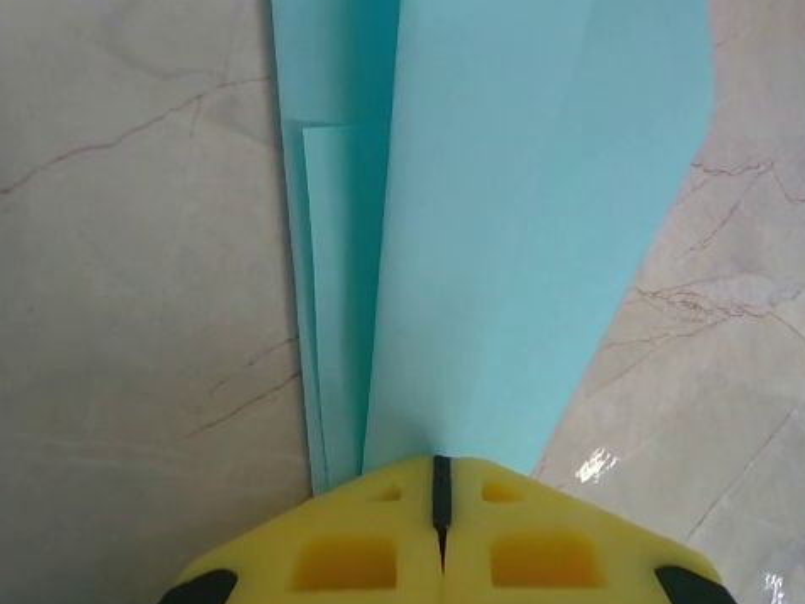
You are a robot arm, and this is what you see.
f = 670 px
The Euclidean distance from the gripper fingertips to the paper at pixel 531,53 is 68 mm.
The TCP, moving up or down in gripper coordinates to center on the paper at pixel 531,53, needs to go 54 mm up.
